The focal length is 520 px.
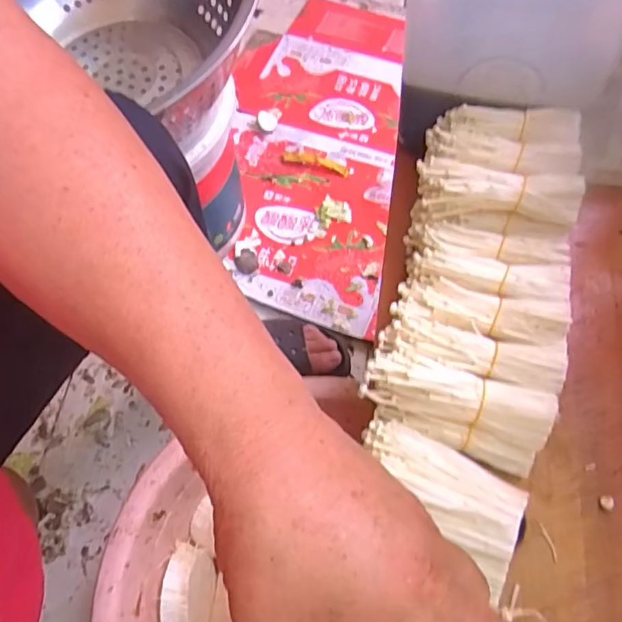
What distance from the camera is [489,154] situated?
411 mm

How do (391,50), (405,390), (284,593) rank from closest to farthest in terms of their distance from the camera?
(284,593) < (405,390) < (391,50)

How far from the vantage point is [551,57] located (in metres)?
0.39

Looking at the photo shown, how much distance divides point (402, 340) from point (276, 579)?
23.5cm

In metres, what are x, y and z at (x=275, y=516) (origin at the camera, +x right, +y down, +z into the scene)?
(-0.012, 0.069, 0.176)

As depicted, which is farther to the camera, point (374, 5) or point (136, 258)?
point (374, 5)

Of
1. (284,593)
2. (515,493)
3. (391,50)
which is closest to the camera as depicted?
(284,593)

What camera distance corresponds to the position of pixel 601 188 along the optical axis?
469 mm

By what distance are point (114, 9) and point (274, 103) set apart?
0.33 m

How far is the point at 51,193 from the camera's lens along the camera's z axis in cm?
18.8

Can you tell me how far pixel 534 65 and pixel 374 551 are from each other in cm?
38.2

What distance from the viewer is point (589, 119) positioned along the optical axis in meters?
0.44

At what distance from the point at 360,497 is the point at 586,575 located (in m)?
0.25

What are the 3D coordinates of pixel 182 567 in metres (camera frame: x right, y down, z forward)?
(-0.129, 0.257, 0.520)

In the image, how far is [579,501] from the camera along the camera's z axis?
1.199 ft

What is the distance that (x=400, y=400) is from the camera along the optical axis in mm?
376

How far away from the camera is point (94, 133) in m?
0.20

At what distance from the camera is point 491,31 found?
1.281 ft

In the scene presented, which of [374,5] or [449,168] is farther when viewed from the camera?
[374,5]

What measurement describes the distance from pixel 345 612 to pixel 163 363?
0.10 meters

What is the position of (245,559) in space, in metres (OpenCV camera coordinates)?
(-0.022, 0.085, 0.177)

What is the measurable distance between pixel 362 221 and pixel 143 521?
51.8 centimetres

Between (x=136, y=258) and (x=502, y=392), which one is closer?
(x=136, y=258)
